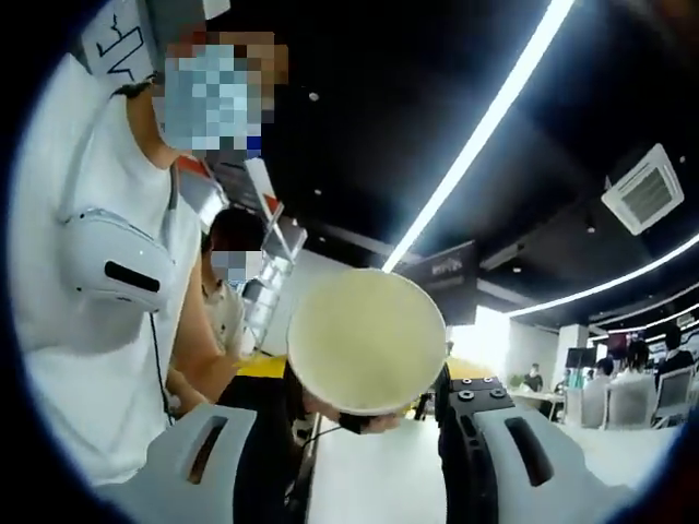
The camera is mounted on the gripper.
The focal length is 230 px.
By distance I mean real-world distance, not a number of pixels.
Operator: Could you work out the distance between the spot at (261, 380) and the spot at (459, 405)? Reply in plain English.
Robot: About 7.8 cm apart.
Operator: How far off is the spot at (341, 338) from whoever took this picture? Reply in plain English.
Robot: Around 9.8 cm.
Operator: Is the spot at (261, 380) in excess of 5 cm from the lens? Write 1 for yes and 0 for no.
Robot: 1
